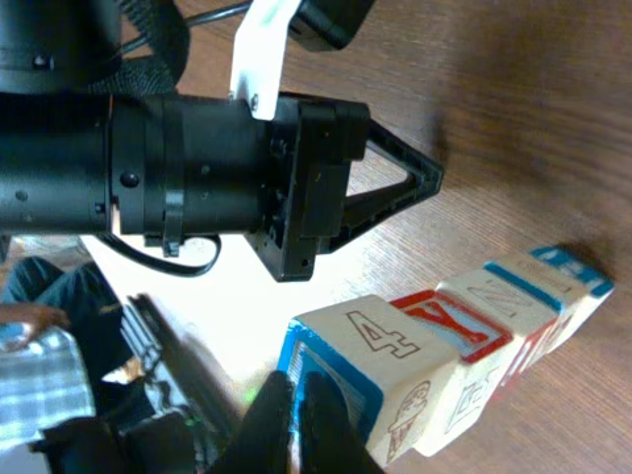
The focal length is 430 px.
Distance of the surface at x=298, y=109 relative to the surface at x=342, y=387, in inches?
approximately 3.5 in

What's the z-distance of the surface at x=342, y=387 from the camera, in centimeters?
approximately 9.0 cm

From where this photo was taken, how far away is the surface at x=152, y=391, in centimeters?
approximately 45.7 cm

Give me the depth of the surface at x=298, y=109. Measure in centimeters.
approximately 13.8 cm

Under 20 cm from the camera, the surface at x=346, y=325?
yep

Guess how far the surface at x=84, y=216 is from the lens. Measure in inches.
approximately 5.7 in

